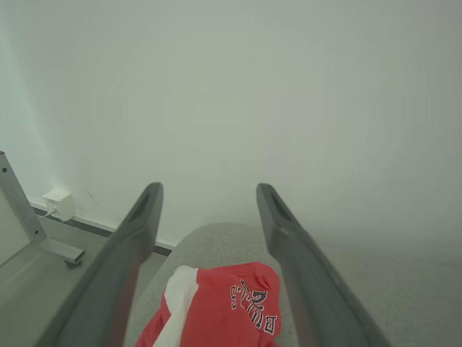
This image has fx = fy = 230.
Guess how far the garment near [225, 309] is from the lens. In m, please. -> around 0.212 meters
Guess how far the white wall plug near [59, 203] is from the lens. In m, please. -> around 0.765 meters
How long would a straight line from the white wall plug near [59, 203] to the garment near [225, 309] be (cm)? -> around 74.3 centimeters
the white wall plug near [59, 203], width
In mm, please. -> around 89 millimeters
